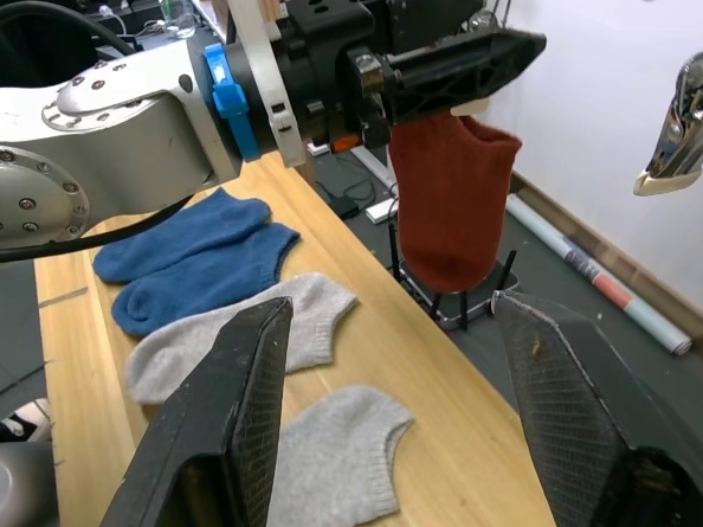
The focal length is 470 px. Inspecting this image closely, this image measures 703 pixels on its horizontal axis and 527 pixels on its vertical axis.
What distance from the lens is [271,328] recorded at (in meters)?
0.084

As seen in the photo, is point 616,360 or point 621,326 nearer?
point 616,360

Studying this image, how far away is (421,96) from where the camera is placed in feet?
0.634

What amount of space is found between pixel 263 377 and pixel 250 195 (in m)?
0.506

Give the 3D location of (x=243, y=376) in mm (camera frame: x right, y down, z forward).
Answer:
(-16, 17, 70)

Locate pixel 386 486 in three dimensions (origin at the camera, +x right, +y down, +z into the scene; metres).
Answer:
(0.023, 0.149, 0.310)

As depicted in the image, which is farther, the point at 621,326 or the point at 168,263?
the point at 621,326

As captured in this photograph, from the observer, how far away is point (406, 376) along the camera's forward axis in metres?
0.370

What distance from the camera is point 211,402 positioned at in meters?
0.066

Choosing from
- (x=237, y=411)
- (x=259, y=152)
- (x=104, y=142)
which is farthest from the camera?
(x=259, y=152)

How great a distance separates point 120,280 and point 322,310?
22.8 cm

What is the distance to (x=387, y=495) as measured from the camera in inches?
12.07

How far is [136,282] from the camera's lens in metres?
0.465

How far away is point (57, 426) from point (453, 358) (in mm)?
330

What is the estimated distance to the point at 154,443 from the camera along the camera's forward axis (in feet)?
0.202

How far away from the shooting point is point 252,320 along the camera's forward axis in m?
0.084

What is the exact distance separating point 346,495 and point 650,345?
40.51 inches
